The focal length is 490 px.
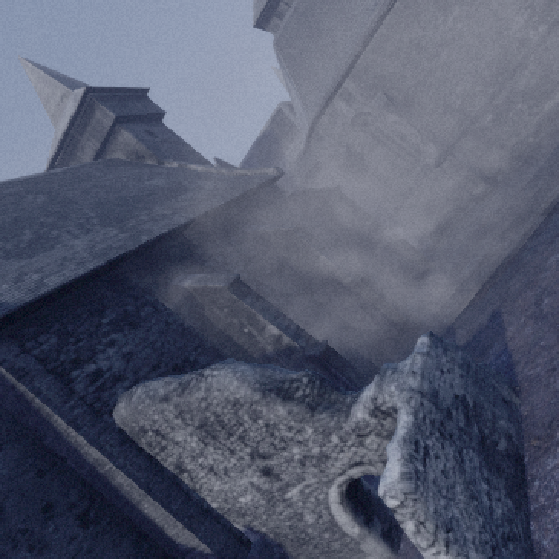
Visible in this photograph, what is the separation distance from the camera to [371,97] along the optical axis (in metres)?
20.0

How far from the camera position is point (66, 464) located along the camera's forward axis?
8257mm

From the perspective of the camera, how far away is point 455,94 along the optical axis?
1847 centimetres

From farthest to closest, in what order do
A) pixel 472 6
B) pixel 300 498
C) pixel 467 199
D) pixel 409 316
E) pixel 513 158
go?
pixel 467 199, pixel 513 158, pixel 472 6, pixel 409 316, pixel 300 498

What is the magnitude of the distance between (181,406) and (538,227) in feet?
30.1

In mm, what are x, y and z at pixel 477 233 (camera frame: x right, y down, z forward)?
(6761, -1612, 16346)

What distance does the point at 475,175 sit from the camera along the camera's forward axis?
18.4 metres

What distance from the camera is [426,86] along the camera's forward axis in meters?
18.8

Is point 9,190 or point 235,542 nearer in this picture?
point 235,542

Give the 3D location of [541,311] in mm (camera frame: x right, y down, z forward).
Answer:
(4581, 534, 8423)

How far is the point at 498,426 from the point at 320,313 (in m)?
8.21

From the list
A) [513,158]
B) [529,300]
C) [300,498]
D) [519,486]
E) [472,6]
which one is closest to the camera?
[519,486]

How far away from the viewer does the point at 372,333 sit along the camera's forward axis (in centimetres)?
1493

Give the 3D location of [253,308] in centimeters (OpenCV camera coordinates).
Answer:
(-55, 60, 1097)

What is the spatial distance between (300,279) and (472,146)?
970 cm

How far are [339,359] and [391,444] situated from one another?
228 inches

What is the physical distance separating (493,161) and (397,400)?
1612cm

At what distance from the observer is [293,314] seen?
13.5 metres

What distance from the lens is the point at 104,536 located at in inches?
309

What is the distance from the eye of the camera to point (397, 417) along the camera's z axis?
5726 millimetres

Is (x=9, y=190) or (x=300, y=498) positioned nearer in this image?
(x=300, y=498)

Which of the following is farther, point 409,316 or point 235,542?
point 409,316

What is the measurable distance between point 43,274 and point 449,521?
8.37 m
